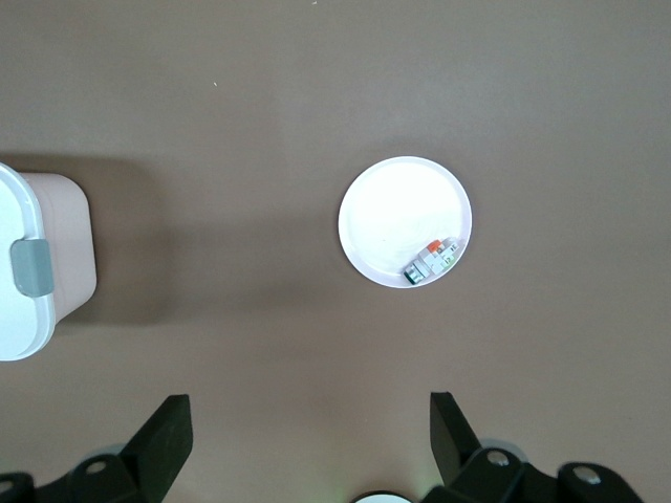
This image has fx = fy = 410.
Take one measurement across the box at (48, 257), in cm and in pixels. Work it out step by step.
Actual span ≈ 21.2 cm
Edge pixels: (48, 174), (48, 341)
Span in pixels = 341 - 174 = 167 px
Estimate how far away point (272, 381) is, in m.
0.644
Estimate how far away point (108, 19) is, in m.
0.530
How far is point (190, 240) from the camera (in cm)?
59.5
